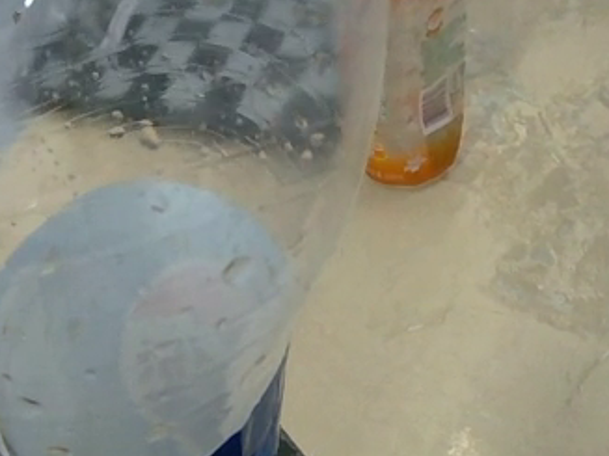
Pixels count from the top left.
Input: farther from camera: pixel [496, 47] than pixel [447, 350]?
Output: Yep.
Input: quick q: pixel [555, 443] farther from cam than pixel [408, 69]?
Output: Nope.
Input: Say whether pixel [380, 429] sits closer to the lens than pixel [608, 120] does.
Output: Yep.
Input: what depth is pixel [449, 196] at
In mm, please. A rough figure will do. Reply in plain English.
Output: The picture puts pixel [449, 196] at a depth of 490mm.
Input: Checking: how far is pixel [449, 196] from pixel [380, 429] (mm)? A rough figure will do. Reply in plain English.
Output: A straight line from pixel [449, 196] to pixel [380, 429] would be 171mm long.
